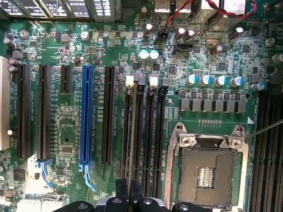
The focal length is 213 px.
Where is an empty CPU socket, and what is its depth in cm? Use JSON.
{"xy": [205, 175], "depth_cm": 20.3}
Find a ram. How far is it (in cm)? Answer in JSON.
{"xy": [130, 162], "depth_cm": 20.0}
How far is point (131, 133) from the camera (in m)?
0.201
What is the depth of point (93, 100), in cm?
20.4
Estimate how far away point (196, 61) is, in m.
0.198
